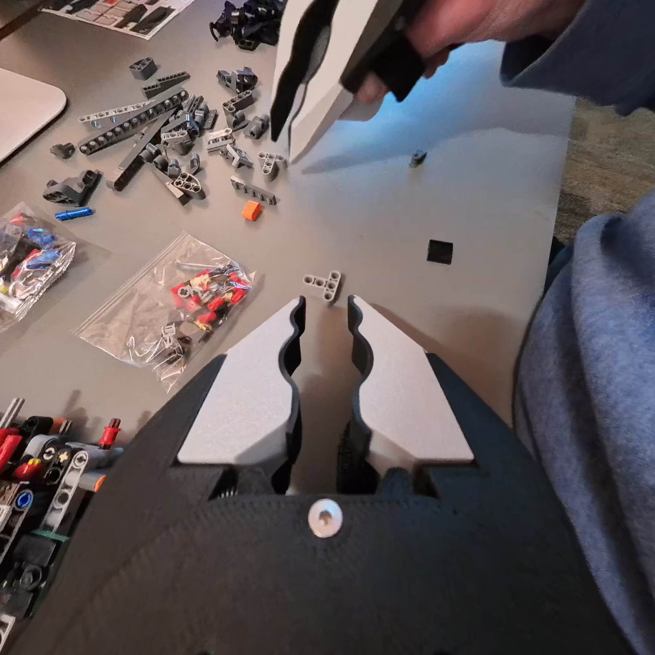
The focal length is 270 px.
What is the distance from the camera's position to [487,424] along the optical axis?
0.07 m

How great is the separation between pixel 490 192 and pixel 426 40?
11.2cm

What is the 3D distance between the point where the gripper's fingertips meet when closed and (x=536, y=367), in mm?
127

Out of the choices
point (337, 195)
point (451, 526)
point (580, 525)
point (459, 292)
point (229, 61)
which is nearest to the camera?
point (451, 526)

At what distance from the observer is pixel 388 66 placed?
0.16 m

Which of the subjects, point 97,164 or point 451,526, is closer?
point 451,526

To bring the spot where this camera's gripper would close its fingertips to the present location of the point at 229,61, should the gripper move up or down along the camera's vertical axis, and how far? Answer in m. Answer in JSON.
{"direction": "up", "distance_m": 0.256}

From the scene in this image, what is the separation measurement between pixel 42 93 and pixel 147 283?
25.8 cm

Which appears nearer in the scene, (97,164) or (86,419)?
(86,419)

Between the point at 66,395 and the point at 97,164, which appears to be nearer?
the point at 66,395

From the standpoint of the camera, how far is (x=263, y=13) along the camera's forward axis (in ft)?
0.95

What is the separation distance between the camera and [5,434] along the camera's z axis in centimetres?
13.6

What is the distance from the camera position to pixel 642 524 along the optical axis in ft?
0.32

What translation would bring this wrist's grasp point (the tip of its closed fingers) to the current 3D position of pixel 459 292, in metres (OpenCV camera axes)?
(0.089, -0.009, 0.035)

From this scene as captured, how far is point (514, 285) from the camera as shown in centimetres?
18.8

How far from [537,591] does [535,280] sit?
0.20m

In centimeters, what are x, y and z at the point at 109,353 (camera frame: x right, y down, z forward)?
(-13.8, 1.6, 17.4)

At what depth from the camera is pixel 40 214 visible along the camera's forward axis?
0.21m

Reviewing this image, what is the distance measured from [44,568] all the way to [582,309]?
0.26 meters

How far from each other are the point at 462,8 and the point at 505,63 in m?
0.09

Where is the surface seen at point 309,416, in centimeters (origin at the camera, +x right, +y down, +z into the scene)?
(-1.1, 5.1, 15.9)

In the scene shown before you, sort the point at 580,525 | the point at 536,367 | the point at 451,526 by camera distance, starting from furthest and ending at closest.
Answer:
the point at 536,367 → the point at 580,525 → the point at 451,526

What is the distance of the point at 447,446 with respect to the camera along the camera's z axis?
0.07 metres

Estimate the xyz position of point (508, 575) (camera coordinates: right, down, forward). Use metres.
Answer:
(0.028, 0.038, 0.043)

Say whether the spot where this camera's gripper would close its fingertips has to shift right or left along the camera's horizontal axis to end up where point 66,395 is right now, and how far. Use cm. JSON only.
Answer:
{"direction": "left", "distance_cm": 15.6}

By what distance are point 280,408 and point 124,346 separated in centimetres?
14.2

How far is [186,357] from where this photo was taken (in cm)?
16.6
